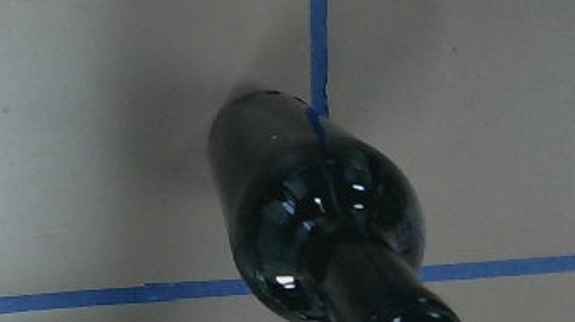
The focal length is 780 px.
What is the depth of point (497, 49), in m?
0.440
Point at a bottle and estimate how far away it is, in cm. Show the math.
Location: (324, 219)
Edges: (285, 318), (401, 173)
Apparent span = sqrt((401 - 285)^2 + (318 - 173)^2) = 186 px
True span: about 6.9 cm
Depth = focal length * true span / apparent span = 780 * 6.9 / 186 = 28.9 cm
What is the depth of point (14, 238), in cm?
44.4
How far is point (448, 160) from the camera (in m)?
0.448
